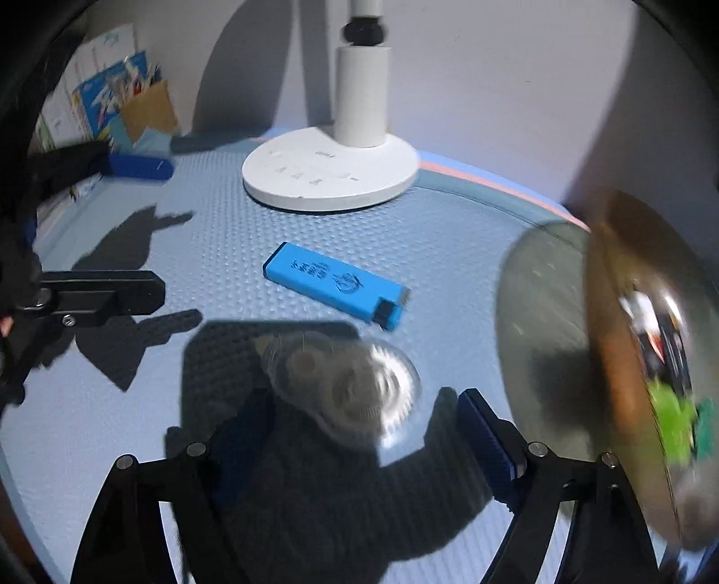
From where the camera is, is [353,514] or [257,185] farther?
[257,185]

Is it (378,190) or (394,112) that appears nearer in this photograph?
(378,190)

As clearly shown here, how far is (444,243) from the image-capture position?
0.168m

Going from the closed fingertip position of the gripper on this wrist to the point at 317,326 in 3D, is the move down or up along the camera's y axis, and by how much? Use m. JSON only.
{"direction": "up", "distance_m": 0.031}

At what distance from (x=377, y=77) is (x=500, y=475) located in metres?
0.259

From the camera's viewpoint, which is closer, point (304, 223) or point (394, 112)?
point (304, 223)

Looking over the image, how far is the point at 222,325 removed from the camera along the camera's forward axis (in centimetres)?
13.2

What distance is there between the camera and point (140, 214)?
18.8 cm

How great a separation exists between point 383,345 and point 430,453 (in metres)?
0.054

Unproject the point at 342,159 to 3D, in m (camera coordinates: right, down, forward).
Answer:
(-0.017, -0.127, 0.198)

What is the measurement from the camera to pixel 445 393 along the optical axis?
11.8cm

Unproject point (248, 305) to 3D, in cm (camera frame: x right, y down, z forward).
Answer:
(-6.1, -0.6, 13.9)

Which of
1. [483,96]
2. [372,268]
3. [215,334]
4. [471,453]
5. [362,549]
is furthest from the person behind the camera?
[483,96]

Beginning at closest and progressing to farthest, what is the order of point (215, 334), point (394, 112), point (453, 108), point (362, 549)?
point (362, 549) → point (215, 334) → point (453, 108) → point (394, 112)

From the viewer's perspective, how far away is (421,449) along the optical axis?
0.343 ft

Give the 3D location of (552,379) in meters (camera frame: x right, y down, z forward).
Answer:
(0.102, 0.034, 0.121)

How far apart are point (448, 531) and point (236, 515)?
8.8cm

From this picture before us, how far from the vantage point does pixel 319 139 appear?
8.78 inches

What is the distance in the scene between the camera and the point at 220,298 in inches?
5.53

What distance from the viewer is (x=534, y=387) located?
119mm

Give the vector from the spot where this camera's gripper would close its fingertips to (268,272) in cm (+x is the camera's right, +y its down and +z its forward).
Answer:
(-5.2, -6.0, 1.1)

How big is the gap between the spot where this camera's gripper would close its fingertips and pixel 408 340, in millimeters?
32

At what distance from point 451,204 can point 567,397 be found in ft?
0.513

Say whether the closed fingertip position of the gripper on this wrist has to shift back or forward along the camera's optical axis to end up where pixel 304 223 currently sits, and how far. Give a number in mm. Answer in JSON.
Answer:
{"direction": "forward", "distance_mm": 45}

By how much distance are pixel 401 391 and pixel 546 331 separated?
0.322 feet

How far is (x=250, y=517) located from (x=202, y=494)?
50mm

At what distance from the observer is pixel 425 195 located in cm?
19.6
